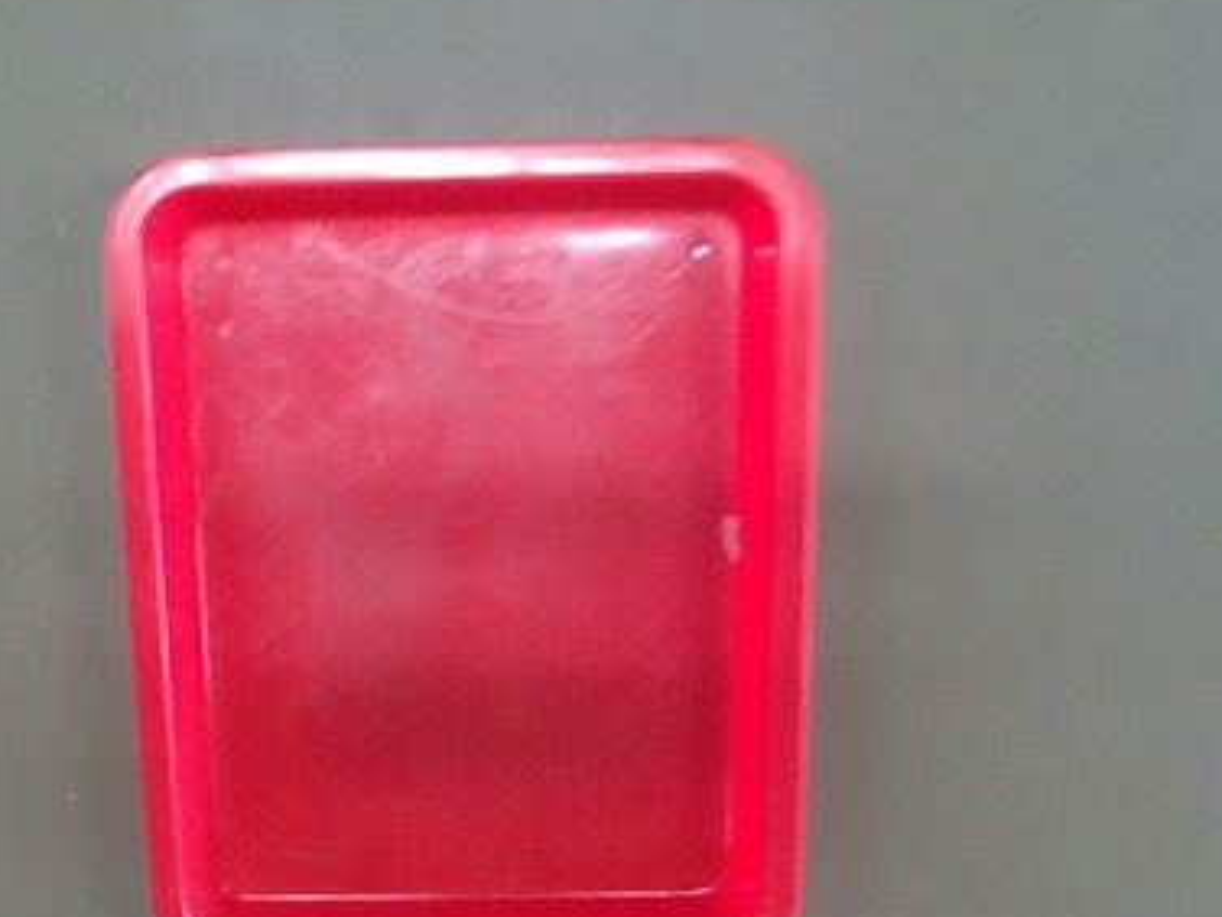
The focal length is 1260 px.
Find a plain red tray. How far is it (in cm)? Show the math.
Position in the image: (466, 411)
Endpoints: (128, 565), (810, 557)
Span in pixels = sqrt((810 - 128)^2 + (565 - 557)^2) = 682 px
Real span: about 26.7 cm
Distance = focal length * real span / span in pixels = 1260 * 26.7 / 682 = 49.3 cm
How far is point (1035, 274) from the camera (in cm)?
48.9
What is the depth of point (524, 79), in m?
0.481
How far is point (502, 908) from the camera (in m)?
0.536
